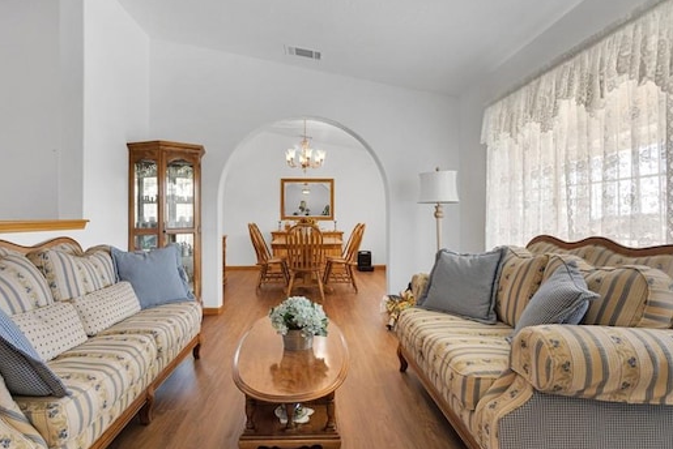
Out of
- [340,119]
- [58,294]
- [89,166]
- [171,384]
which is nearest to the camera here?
[58,294]

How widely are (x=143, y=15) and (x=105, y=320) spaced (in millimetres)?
3116

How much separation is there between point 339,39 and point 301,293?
11.5ft

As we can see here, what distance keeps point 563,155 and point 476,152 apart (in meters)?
1.47

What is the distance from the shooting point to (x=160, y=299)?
8.89 feet

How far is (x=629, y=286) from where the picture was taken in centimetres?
166

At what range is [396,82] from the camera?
446 cm

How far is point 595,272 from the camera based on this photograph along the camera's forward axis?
6.16ft

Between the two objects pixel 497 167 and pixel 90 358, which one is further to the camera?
pixel 497 167

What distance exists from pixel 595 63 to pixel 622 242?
1.08m

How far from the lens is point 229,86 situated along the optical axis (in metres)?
4.34

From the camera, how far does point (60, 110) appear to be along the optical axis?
9.50ft

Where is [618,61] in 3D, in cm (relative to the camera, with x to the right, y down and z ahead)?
(154, -89, 220)

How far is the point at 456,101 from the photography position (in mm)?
4628

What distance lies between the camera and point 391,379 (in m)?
2.64

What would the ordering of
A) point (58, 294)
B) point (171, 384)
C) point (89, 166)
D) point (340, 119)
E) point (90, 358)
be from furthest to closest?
1. point (340, 119)
2. point (89, 166)
3. point (171, 384)
4. point (58, 294)
5. point (90, 358)

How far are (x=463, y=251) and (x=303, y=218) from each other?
13.5ft

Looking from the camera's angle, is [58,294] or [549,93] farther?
[549,93]

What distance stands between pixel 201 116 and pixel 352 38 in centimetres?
192

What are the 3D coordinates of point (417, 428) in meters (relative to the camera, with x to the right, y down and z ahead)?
(0.42, 1.08, 2.01)

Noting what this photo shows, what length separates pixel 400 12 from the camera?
3.04 metres

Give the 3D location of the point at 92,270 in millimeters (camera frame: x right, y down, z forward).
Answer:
(-1600, 303, 2365)

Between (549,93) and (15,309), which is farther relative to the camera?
(549,93)
